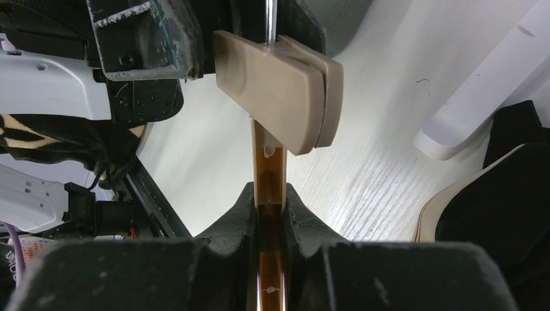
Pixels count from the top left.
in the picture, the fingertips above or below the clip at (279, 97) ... below
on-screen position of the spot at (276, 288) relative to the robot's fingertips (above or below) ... below
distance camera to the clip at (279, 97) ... 0.069 metres
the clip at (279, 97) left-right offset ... right: 0.003 metres
